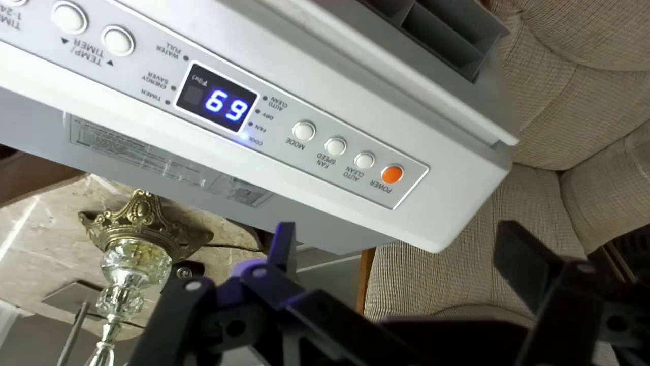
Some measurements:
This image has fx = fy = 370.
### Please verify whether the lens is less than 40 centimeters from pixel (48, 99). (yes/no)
yes

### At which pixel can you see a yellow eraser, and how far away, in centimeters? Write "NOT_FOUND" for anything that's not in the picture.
NOT_FOUND

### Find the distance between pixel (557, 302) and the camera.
It's about 9.2 centimeters away.

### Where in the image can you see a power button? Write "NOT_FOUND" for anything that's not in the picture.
(392, 174)

